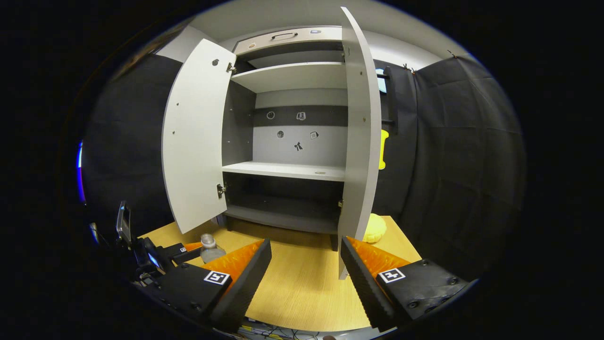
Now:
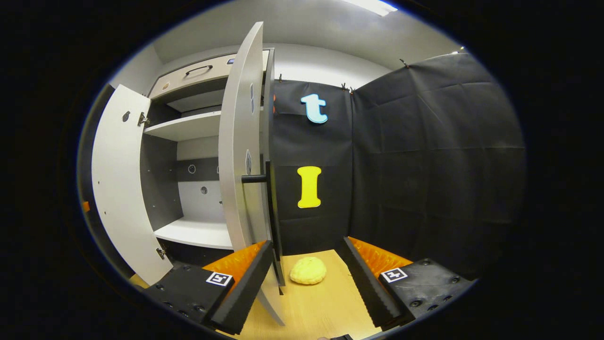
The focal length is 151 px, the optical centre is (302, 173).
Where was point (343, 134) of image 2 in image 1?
[409, 107]
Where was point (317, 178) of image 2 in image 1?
[385, 142]
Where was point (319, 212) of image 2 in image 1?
[383, 175]
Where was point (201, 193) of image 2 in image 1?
[277, 137]
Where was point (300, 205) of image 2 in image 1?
hidden
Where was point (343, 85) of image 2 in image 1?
[405, 65]
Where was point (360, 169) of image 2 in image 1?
[424, 141]
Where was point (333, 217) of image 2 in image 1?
[394, 183]
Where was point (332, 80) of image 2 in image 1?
[394, 60]
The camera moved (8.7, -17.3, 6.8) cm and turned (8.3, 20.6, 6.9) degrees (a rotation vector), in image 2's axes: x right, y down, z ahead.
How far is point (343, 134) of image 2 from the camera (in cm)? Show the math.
Match in image 1: (409, 107)
Lens distortion: too large to triangulate
Depth by eye: about 105.6 cm
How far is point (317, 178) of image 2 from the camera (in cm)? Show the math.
Match in image 1: (385, 142)
Lens distortion: too large to triangulate
Depth by eye: about 102.0 cm
